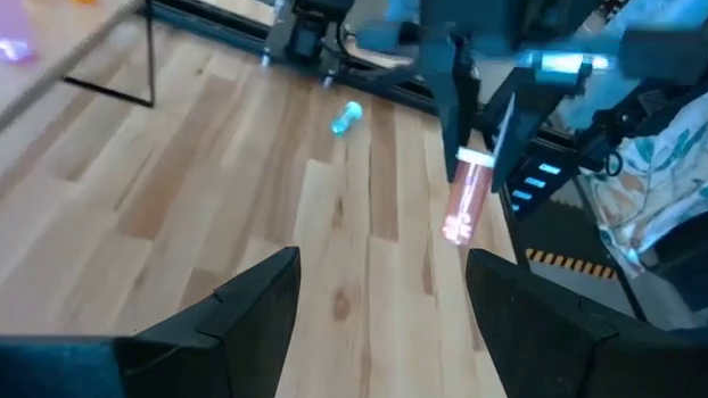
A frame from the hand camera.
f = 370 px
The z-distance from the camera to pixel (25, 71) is 25.3 cm.
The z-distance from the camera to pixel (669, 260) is 211.5 cm.
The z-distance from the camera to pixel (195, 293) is 34.4 cm.
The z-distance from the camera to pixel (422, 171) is 57.2 cm.
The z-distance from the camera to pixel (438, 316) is 41.7 cm.
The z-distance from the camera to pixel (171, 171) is 41.9 cm.
